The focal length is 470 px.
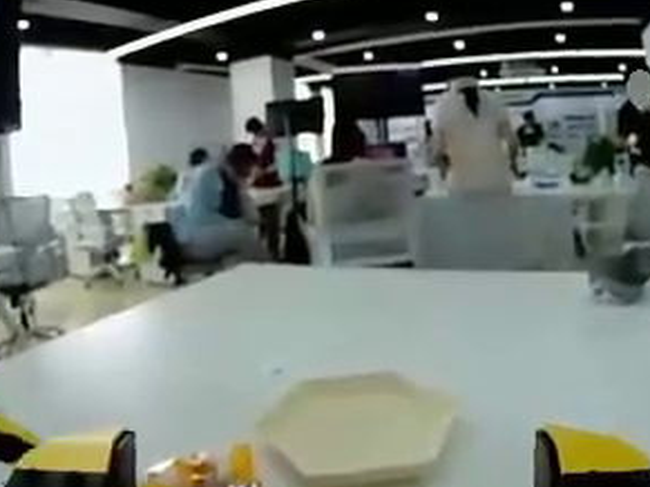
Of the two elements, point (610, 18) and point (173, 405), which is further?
point (610, 18)

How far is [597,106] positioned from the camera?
4.679 metres

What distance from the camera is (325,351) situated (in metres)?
0.729

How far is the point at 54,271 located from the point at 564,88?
224.38 inches

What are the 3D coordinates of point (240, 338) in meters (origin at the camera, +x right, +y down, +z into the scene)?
(-0.150, 0.169, 0.814)

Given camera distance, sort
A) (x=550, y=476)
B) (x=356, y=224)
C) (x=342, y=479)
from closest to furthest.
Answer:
(x=550, y=476)
(x=342, y=479)
(x=356, y=224)

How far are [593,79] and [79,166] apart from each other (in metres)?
6.360

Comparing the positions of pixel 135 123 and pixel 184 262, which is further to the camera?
pixel 135 123

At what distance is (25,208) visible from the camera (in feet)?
8.741

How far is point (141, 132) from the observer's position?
5331 millimetres

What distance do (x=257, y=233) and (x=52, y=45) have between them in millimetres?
3821

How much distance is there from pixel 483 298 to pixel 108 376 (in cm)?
70.6

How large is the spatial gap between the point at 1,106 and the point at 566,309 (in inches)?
44.86

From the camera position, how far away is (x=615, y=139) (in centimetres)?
278.8

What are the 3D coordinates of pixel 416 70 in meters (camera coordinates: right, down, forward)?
(0.614, -1.157, 2.964)

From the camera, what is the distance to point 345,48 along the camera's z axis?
17.661 feet

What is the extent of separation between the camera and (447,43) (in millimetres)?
5272

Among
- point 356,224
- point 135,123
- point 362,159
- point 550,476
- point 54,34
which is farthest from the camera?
point 135,123

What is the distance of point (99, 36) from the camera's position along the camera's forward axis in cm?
479.2

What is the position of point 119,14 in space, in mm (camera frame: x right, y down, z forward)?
(-2182, -2364, 4179)

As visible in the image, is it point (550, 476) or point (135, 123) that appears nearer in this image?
point (550, 476)

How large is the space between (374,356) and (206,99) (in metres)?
6.119

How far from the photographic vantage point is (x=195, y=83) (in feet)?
19.692
